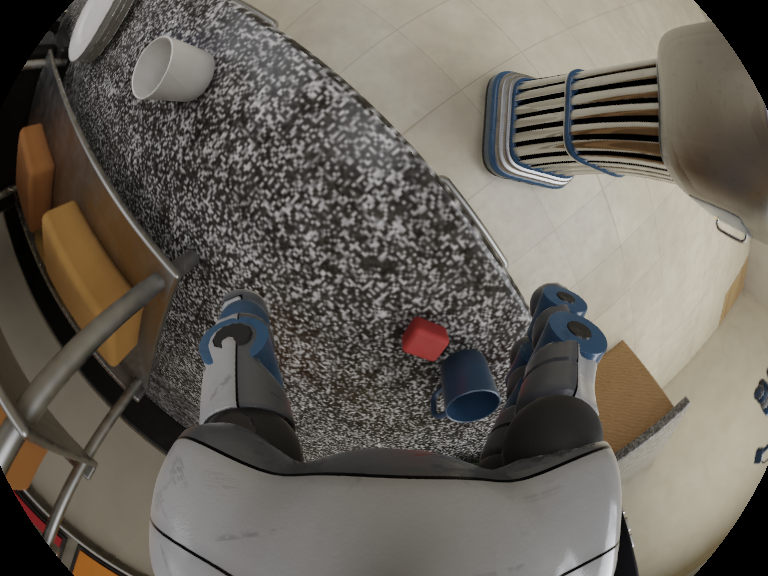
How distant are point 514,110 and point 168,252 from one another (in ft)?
3.908

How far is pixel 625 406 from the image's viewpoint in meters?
1.180

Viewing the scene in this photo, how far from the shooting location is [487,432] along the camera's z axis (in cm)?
55.2

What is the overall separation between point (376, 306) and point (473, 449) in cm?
55.8

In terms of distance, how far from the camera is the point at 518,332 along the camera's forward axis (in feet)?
1.291

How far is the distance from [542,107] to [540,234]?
78.8 centimetres

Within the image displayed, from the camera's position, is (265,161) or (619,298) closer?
(265,161)

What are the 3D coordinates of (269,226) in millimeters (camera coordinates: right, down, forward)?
(-162, -87, 329)

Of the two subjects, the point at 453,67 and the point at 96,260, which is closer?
the point at 96,260

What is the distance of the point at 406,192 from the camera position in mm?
300

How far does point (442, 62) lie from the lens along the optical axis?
0.847 m

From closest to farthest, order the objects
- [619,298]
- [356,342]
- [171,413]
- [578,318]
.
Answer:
[578,318] < [356,342] < [171,413] < [619,298]

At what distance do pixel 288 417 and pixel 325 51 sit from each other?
1.436 meters

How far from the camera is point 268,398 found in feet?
0.193

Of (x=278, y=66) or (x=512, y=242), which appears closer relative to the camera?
(x=278, y=66)

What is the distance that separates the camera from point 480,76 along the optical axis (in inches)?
33.94

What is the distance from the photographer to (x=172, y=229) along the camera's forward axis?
33.3 centimetres

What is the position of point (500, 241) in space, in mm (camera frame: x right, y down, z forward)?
(628, -251, 1262)

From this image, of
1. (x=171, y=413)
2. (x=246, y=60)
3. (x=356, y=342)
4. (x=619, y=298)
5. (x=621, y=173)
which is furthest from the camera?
(x=619, y=298)

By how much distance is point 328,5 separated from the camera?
2.250 feet

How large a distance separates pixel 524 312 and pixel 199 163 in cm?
56.5

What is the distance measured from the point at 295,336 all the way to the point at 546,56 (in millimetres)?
1664

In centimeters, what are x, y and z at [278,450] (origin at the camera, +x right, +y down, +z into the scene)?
(-2.2, 3.4, 4.3)
